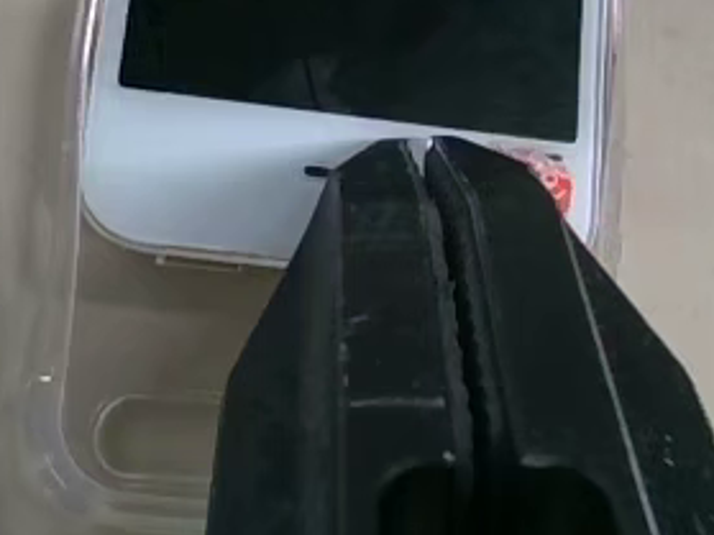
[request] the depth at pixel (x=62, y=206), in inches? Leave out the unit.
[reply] 3.9
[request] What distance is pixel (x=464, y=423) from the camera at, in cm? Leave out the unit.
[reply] 6.4
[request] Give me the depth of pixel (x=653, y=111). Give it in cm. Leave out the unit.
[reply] 11.0
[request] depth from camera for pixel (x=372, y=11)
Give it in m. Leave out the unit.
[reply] 0.103
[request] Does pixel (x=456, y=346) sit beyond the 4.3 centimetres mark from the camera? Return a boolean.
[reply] True
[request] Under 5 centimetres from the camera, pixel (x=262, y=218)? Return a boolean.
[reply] False
